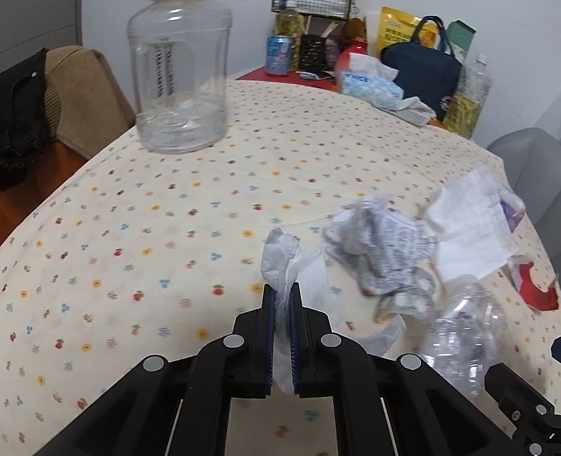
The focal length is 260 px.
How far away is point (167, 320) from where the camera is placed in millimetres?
144

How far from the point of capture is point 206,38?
205 millimetres

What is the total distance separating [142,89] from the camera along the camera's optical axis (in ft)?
0.741

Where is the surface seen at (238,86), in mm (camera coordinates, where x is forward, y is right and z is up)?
(485, -90, 300)

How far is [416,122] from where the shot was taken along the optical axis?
47.4 centimetres

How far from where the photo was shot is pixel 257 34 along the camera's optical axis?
785 mm

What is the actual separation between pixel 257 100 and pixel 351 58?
0.778 ft

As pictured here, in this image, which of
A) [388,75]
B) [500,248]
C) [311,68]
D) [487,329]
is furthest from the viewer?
[311,68]

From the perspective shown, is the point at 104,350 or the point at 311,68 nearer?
the point at 104,350

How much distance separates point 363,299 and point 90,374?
190 mm

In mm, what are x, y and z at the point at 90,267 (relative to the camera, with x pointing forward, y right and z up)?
(159, -146, -30)

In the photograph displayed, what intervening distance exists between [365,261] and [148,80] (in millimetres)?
275

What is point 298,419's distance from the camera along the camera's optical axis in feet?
0.368

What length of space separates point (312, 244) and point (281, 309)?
97 mm

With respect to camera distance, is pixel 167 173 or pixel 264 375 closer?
pixel 264 375

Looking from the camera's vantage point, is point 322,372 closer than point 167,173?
Yes

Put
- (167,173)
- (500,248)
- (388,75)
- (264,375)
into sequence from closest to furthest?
1. (264,375)
2. (500,248)
3. (167,173)
4. (388,75)

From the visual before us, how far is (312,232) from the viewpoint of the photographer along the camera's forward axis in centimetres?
21.3

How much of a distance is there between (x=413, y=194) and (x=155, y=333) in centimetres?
29.0

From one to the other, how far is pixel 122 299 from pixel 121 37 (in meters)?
1.326

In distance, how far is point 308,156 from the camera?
29.9cm

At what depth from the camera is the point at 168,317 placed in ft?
0.476

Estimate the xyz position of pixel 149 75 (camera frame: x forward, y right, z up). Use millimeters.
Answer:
(213, -139, 162)
